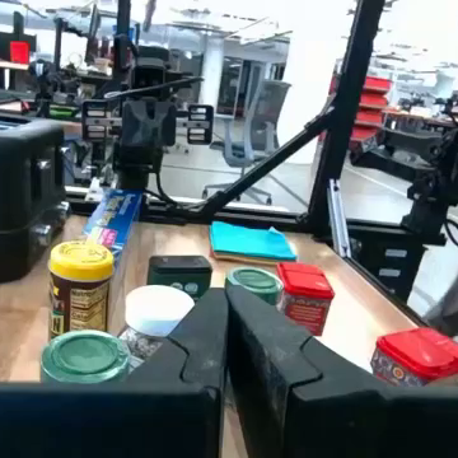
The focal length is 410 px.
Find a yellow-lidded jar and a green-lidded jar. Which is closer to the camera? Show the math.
Yellow-lidded jar: pixel (83, 262), depth ~ 31.5 cm
Green-lidded jar: pixel (85, 355), depth ~ 21.3 cm
Depths: 21.3 < 31.5
Closer to the camera: green-lidded jar
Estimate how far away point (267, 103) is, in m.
4.058
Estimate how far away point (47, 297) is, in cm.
47.0
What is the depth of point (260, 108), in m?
4.056
